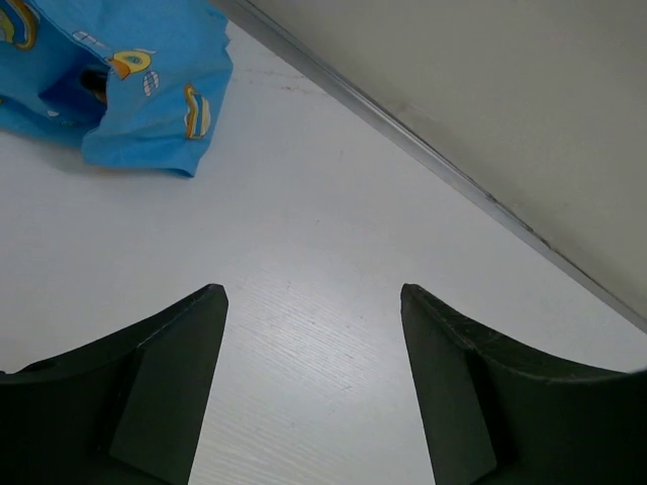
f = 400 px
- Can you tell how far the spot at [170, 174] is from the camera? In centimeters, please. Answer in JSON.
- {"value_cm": 37.9}
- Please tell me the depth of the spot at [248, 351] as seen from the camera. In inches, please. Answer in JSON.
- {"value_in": 14.4}
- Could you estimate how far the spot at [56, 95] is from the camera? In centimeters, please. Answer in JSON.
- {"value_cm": 31.2}
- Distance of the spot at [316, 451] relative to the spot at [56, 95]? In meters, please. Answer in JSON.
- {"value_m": 0.379}
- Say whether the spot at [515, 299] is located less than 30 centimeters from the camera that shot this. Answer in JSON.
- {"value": false}
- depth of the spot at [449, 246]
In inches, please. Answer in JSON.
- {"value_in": 20.3}
